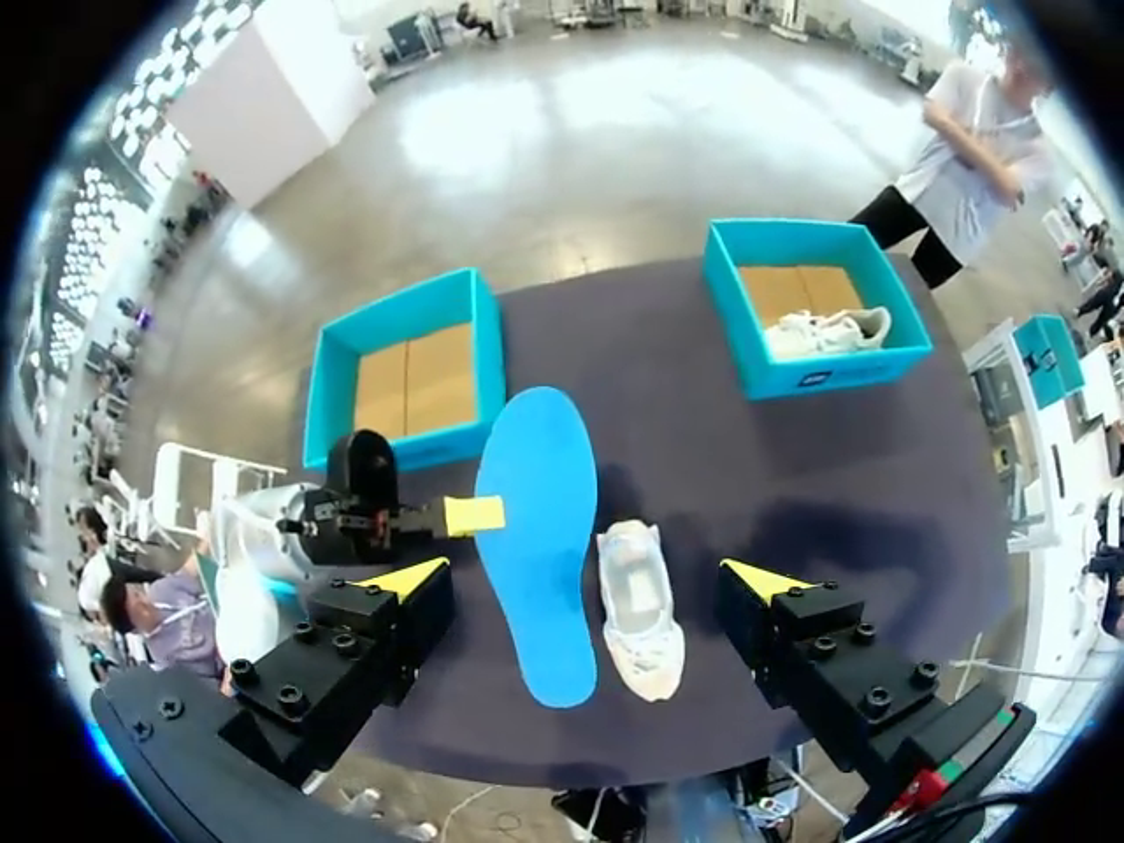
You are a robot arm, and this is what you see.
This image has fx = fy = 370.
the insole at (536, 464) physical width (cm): 7.7
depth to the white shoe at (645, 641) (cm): 41.8
